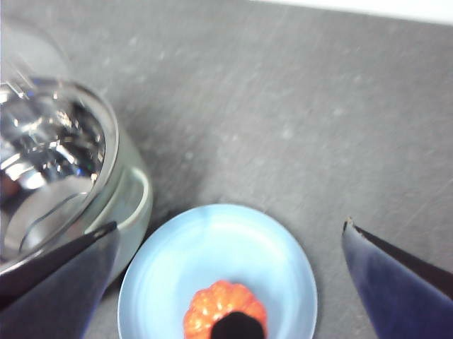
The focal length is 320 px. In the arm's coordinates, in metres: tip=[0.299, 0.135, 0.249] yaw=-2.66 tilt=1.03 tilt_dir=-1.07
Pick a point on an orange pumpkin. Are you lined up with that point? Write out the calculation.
Orange pumpkin: at (225, 298)
Where the gripper would land if it went straight down: (237, 326)
Error right in the picture ≈ -0.011 m
Error up in the picture ≈ 0.023 m
Picture right, in the arm's axes = (cos(yaw), sin(yaw)) = (cos(-2.66), sin(-2.66)) = (-0.886, -0.463)
Picture up, in the arm's axes = (-sin(yaw), cos(yaw)) = (0.463, -0.886)
Move = error right × picture right + error up × picture up = -0.011 × (-0.886, -0.463) + 0.023 × (0.463, -0.886) = (0.020, -0.015) m
New position = tip + move = (0.299, 0.135) + (0.020, -0.015) = (0.319, 0.120) m
Distance to move = √(0.020² + (-0.015)²) = 0.025 m
Lined up (within 0.02 m)? 0.025 ≥ 0.02, so no
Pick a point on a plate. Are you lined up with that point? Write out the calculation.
Plate: at (213, 243)
Where the gripper would land if it went straight down: (237, 326)
Error right in the picture ≈ -0.028 m
Error up in the picture ≈ 0.099 m
Picture right, in the arm's axes = (cos(yaw), sin(yaw)) = (cos(-2.66), sin(-2.66)) = (-0.886, -0.463)
Picture up, in the arm's axes = (-sin(yaw), cos(yaw)) = (0.463, -0.886)
Move = error right × picture right + error up × picture up = -0.028 × (-0.886, -0.463) + 0.099 × (0.463, -0.886) = (0.071, -0.075) m
New position = tip + move = (0.299, 0.135) + (0.071, -0.075) = (0.370, 0.060) m
Distance to move = √(0.071² + (-0.075)²) = 0.103 m
Lined up (within 0.02 m)? 0.103 ≥ 0.02, so no
